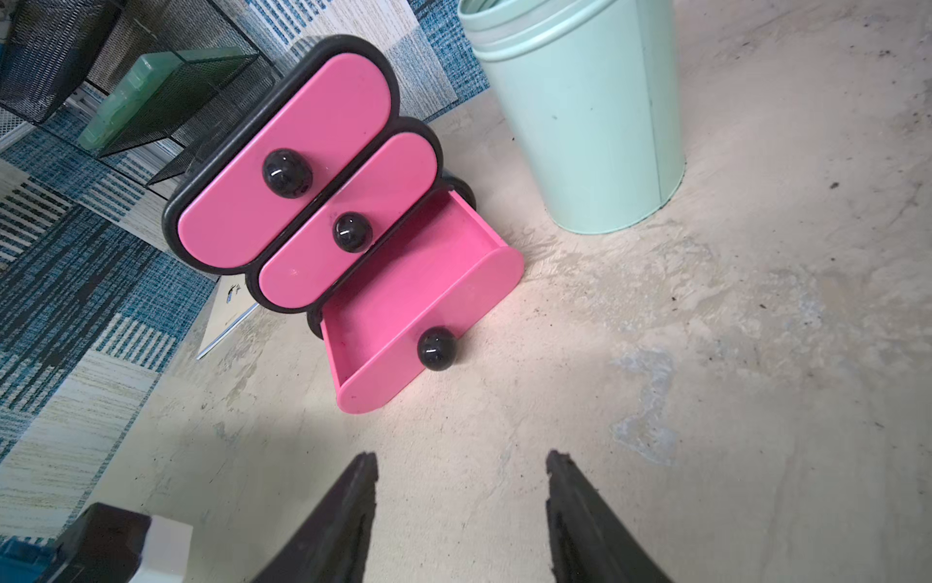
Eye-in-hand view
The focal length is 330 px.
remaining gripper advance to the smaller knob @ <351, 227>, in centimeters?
18.3 cm forward.

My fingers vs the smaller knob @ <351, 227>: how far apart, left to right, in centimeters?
It's 8.7 cm to the left.

